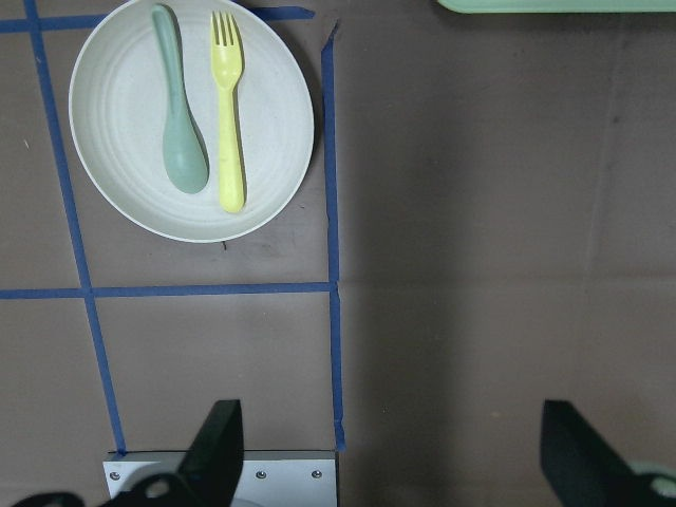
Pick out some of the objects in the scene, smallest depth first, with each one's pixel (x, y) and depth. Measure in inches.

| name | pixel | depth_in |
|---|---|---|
| yellow fork | [226, 45] | 15.8 |
| white plate | [117, 98] | 16.6 |
| green spoon | [185, 161] | 17.0 |
| white metal plate | [268, 479] | 21.0 |

